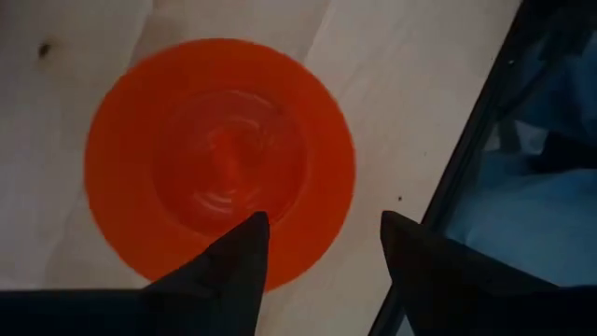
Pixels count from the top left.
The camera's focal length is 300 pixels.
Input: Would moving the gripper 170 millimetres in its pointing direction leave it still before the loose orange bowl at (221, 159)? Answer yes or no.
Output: No
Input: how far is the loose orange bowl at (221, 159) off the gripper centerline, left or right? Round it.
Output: Left 2 inches
